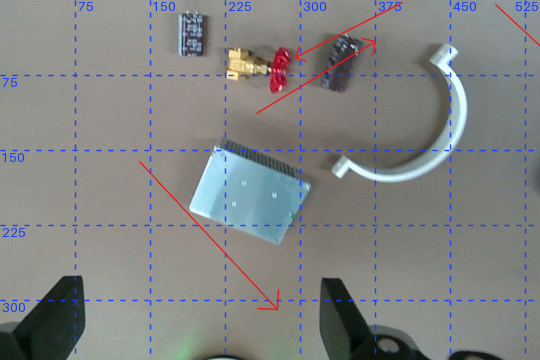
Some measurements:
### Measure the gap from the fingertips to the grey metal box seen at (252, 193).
34.9 centimetres

